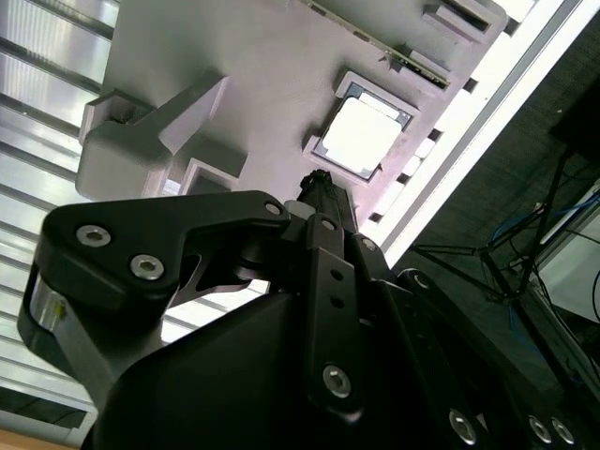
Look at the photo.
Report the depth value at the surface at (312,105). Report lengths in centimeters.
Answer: 25.7 cm
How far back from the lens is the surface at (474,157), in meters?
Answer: 0.279 m
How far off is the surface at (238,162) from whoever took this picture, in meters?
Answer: 0.264 m
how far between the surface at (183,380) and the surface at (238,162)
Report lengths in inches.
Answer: 8.5 in
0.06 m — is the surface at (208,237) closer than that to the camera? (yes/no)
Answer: No
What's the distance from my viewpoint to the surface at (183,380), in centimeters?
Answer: 6.1 cm
